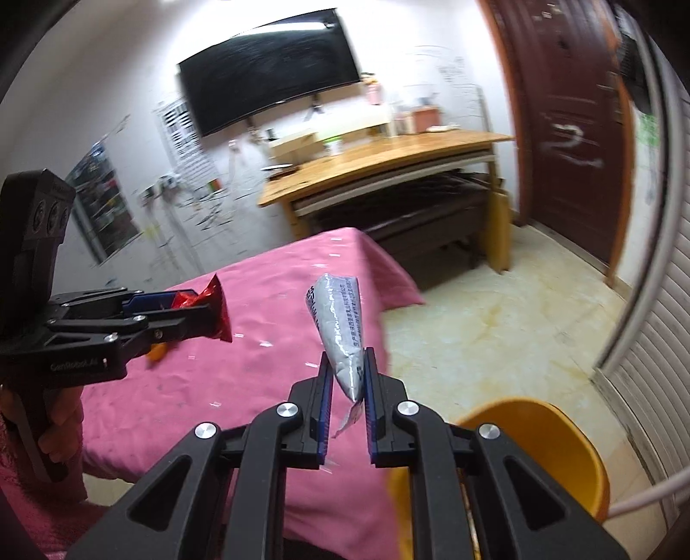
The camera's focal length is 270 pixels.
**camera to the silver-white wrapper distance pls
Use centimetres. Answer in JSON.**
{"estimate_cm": 10.8}

